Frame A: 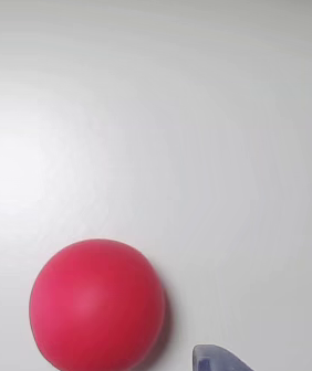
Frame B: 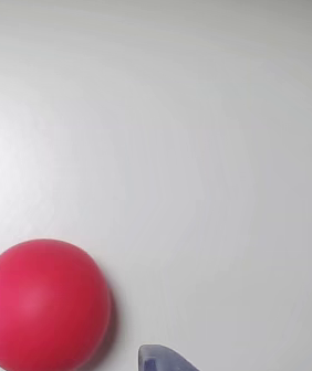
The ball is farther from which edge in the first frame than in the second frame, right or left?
Left
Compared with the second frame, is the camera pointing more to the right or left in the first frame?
Left
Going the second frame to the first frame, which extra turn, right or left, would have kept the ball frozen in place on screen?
Right
